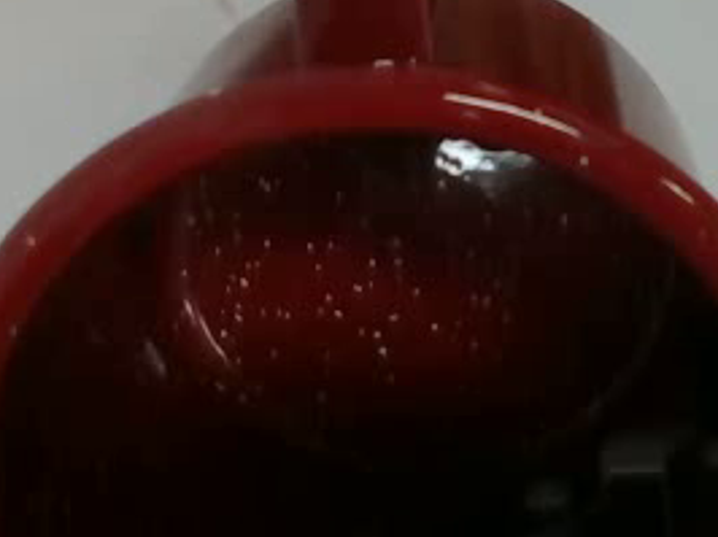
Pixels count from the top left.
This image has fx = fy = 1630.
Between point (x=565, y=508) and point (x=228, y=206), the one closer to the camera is point (x=565, y=508).
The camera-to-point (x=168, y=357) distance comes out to 217 mm.
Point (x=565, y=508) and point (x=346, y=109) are 41 mm apart.
